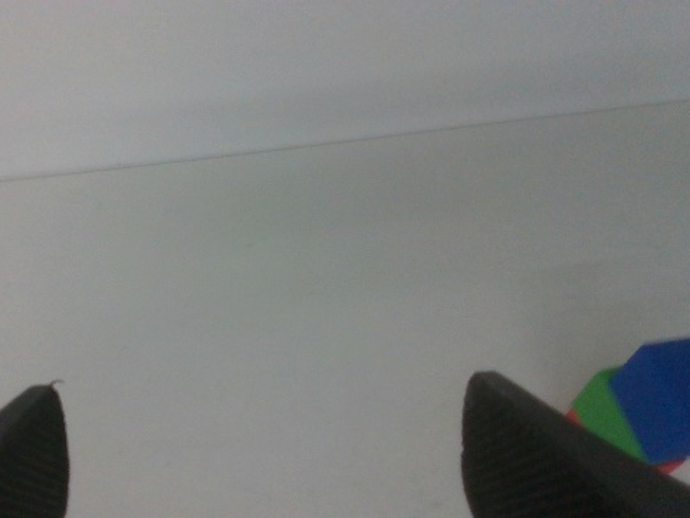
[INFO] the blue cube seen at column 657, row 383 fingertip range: 31.8 cm
